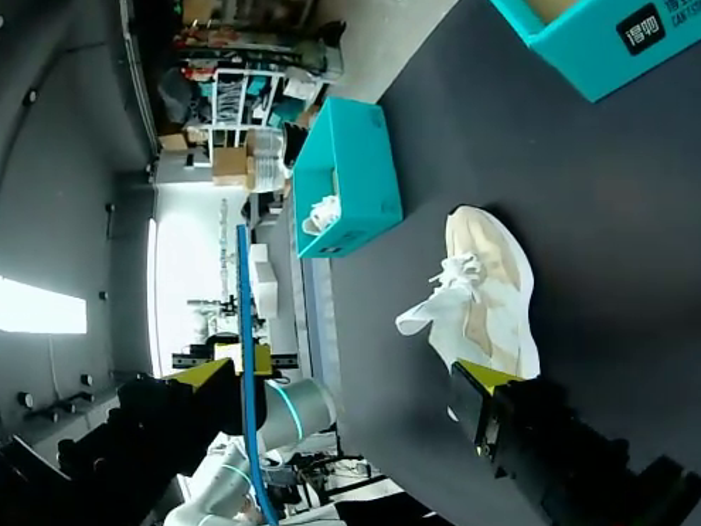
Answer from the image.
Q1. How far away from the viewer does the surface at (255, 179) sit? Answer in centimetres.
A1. 271.2

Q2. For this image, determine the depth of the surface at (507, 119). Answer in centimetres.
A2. 33.8

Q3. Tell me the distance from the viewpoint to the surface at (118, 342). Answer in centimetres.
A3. 357.7

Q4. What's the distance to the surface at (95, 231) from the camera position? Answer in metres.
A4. 3.281

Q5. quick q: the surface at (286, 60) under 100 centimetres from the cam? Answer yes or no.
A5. no

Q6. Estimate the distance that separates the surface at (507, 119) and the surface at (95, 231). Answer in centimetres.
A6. 505.1

